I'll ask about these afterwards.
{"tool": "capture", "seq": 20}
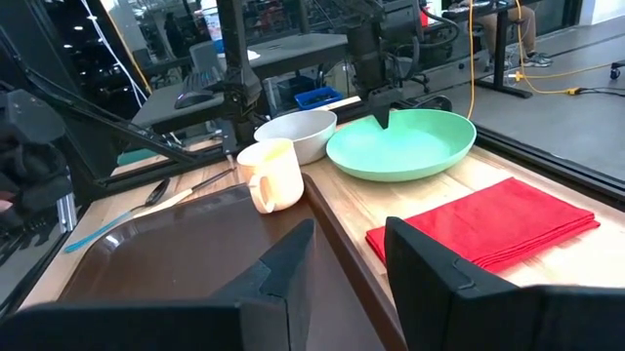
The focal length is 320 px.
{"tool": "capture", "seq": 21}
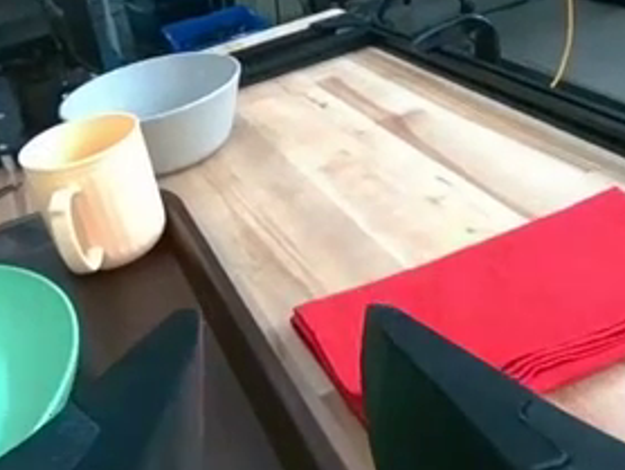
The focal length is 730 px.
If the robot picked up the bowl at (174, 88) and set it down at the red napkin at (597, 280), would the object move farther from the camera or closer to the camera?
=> closer
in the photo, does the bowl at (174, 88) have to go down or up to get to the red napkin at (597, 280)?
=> down
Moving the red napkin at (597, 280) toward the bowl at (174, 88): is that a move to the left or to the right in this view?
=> left
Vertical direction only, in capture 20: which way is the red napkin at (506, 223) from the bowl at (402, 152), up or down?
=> down
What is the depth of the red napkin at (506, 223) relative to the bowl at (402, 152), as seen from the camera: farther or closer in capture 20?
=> closer
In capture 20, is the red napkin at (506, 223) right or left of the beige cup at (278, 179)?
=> right
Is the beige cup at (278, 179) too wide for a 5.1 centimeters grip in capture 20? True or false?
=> true
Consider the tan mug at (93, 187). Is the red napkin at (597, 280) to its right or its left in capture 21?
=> right
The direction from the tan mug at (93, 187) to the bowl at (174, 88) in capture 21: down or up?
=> up
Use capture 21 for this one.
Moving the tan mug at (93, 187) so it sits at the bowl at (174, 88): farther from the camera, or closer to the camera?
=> farther
